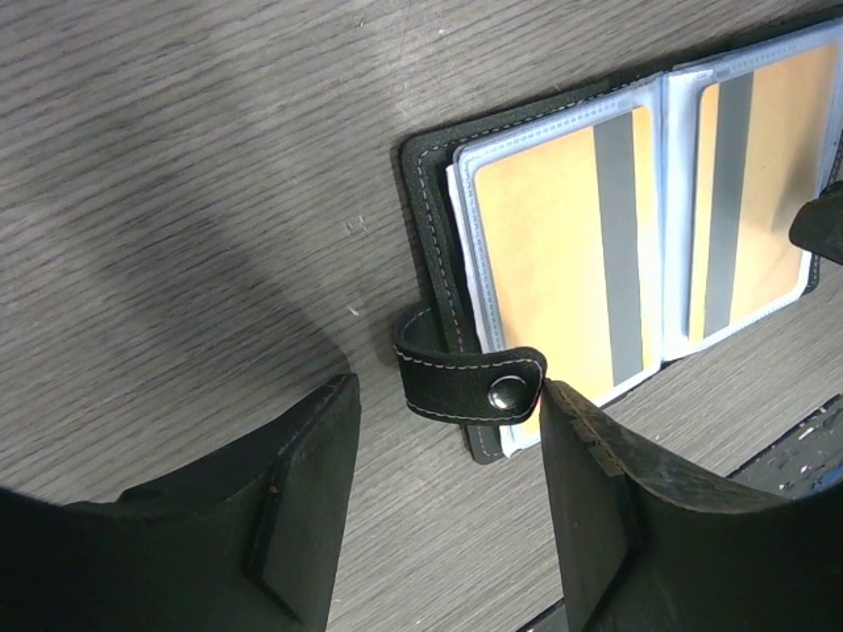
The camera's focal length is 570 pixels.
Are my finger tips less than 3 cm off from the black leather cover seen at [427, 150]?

No

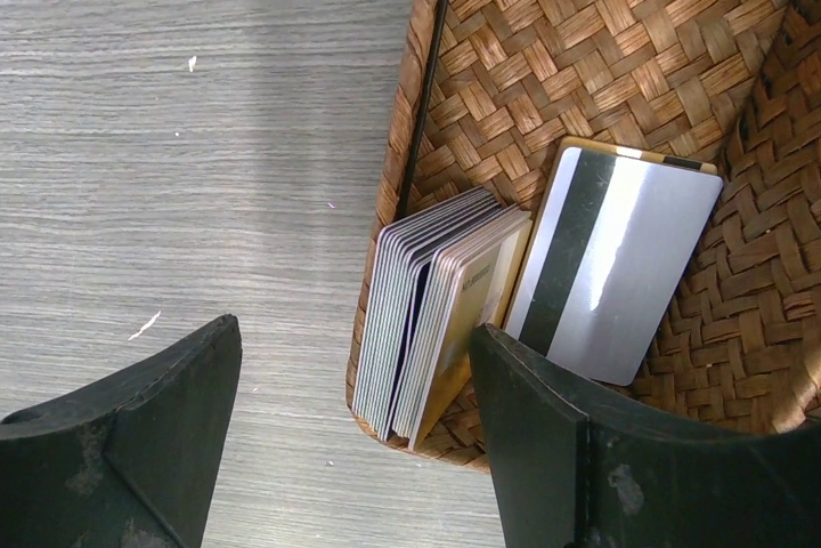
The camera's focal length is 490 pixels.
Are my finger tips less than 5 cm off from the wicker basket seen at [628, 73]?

No

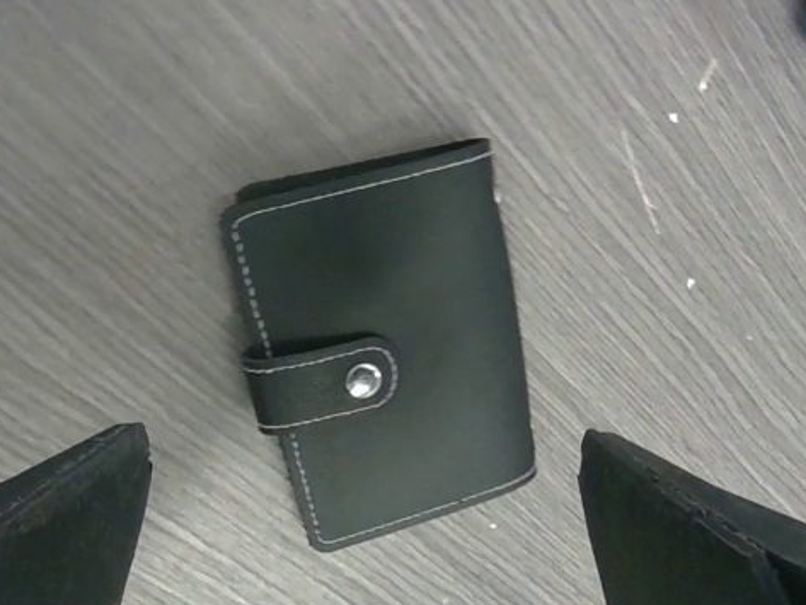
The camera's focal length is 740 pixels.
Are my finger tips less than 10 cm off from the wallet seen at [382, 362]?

Yes

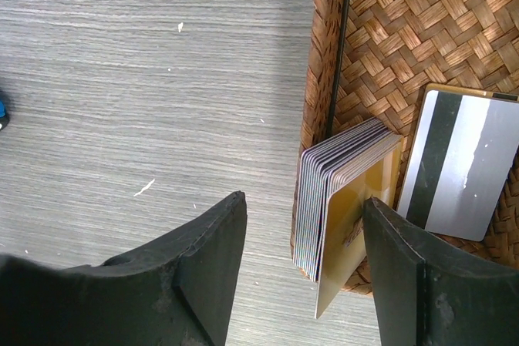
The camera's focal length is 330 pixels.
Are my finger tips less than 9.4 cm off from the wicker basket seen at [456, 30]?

No

